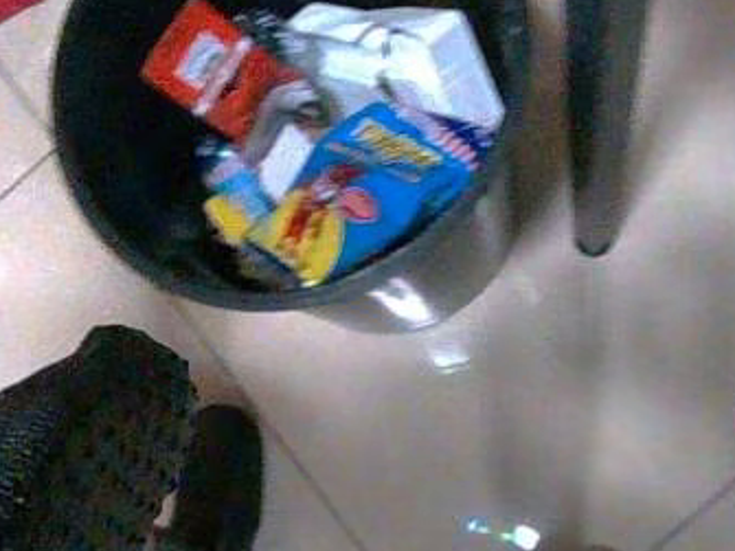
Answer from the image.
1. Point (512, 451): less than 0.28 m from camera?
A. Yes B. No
B.
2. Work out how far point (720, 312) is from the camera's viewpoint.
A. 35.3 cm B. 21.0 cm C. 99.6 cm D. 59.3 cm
D.
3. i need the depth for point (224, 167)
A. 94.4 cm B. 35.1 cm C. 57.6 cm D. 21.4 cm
C.
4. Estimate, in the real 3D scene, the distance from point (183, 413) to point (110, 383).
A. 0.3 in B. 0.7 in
B.
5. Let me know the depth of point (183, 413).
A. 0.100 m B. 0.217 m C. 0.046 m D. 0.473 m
A.
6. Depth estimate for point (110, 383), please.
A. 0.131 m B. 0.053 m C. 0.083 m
C.
